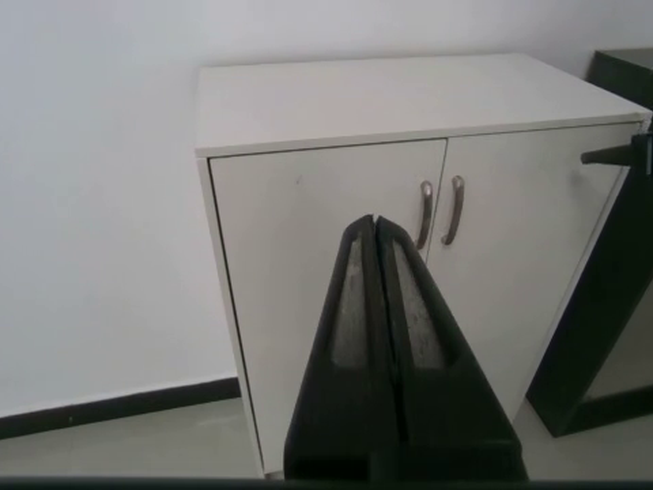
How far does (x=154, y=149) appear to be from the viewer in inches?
25.16

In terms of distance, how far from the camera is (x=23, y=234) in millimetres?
669

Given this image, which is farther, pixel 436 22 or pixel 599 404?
pixel 599 404

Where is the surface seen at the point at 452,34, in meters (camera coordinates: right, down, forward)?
(0.183, -0.306, 0.642)

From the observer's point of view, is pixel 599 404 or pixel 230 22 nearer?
pixel 230 22

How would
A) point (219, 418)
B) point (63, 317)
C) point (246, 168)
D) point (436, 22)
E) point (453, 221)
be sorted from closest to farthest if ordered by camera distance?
point (246, 168) → point (453, 221) → point (436, 22) → point (63, 317) → point (219, 418)

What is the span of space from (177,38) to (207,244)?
31.5 centimetres

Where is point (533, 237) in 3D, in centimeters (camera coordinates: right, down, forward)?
(27.3, -1.0, 57.7)

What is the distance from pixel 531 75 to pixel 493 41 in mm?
103

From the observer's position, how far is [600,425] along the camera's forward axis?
966 mm

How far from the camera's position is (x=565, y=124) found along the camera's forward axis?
478 mm

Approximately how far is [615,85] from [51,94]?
0.812 metres

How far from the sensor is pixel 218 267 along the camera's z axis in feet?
1.546

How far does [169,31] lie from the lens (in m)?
0.560

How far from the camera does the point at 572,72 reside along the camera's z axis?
2.380ft

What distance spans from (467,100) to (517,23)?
251 mm

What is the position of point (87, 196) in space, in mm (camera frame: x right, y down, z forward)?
(-351, -71, 658)

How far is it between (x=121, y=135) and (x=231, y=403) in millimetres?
618

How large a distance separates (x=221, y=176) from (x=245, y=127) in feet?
0.195

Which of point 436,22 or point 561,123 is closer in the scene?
point 561,123

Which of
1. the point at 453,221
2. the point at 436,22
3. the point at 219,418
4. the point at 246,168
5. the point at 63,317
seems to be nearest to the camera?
the point at 246,168

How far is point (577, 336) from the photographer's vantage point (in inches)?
33.01

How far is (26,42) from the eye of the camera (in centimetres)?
53.2
